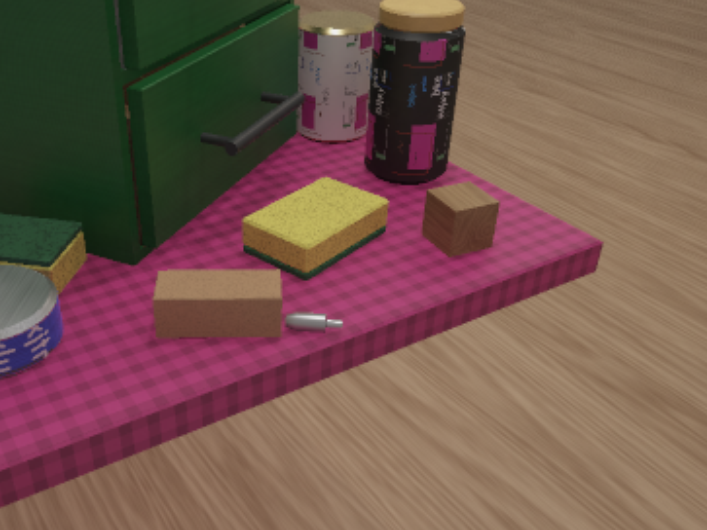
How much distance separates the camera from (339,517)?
3.798 feet

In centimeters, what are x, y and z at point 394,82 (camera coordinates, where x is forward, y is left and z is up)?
(65.2, -3.2, 14.8)

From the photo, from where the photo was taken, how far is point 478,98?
8.999 ft

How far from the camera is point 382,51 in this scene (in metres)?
0.649

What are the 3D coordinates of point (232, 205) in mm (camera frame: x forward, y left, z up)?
(652, 102, 50)

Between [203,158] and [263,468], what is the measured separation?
0.749m

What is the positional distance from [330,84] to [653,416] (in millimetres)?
956

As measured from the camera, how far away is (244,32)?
0.622 meters

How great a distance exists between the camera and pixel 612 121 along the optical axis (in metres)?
2.600

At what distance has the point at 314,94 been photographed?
2.451 ft

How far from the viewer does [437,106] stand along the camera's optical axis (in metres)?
0.663

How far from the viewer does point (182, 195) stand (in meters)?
0.582

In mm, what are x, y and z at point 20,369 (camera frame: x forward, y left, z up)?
(446, 199, -62)

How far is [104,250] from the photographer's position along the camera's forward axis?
56.6 centimetres
